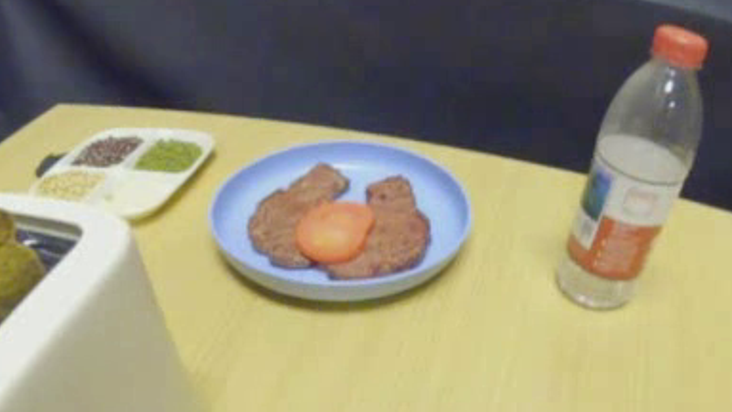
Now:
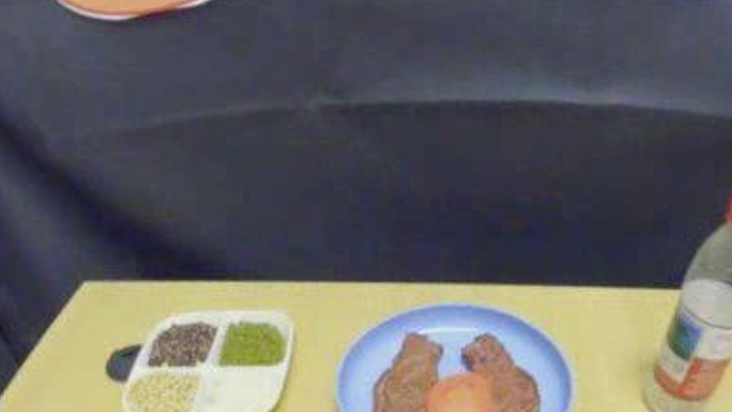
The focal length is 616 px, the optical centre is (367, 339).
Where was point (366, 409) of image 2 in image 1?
[242, 219]
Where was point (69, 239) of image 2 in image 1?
[65, 71]
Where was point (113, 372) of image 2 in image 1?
[38, 171]
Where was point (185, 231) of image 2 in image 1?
[163, 73]
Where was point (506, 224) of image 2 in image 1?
[478, 100]
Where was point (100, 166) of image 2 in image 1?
[96, 7]
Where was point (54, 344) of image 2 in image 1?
[5, 150]
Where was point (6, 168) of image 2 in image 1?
[17, 6]
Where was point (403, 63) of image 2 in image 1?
out of view
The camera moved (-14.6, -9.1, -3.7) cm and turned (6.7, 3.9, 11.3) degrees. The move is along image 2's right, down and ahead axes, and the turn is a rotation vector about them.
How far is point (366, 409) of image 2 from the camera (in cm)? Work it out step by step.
Match in image 1: (242, 219)
Lens distortion: too large to triangulate
Estimated depth ≈ 51.2 cm
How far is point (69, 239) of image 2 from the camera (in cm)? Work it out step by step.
Match in image 1: (65, 71)
Lens distortion: too large to triangulate
Estimated depth ≈ 75.0 cm
